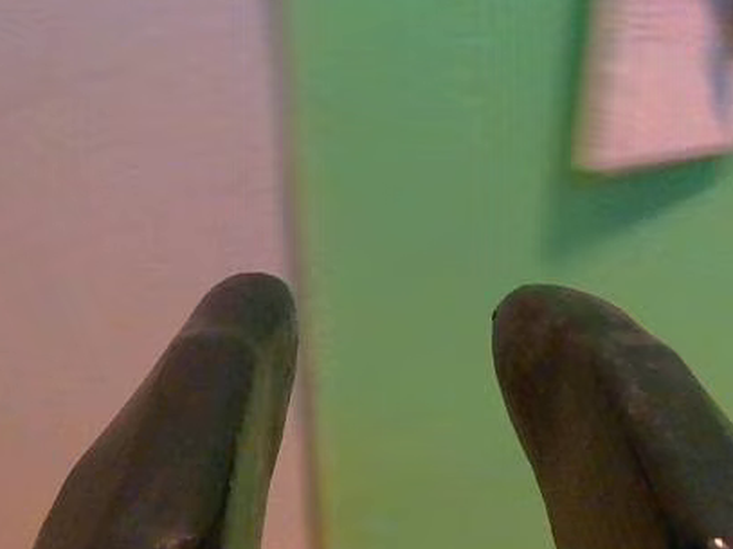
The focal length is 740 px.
Tell me: the point at (341, 530) or the point at (515, 33), which is nearer the camera?

the point at (515, 33)

